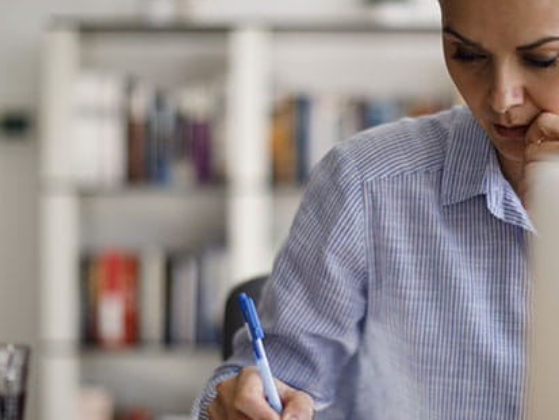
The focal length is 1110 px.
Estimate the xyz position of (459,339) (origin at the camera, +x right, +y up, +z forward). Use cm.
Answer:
(22, -16, 138)

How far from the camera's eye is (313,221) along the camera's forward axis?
143 centimetres

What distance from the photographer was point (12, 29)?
4.02m

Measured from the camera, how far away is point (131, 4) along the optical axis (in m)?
3.99

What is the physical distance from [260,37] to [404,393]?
2376 mm

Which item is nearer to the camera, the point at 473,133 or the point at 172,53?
the point at 473,133

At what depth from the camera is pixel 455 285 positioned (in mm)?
1399

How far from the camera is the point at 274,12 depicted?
393 cm

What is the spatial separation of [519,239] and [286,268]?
0.30 m

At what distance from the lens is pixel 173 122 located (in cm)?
370

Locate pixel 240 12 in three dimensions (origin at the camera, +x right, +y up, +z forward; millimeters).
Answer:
(-138, 696, 3951)

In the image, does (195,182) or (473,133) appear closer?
(473,133)

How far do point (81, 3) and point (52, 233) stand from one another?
0.87 m

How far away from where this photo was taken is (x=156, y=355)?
385cm

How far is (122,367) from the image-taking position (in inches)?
155

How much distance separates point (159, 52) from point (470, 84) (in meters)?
2.72

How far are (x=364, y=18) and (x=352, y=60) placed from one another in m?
0.15

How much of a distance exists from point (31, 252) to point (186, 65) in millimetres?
855

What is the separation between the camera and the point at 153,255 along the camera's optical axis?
12.1ft

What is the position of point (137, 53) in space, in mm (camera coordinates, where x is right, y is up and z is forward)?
(-499, 551, 3971)

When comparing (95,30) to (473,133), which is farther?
(95,30)
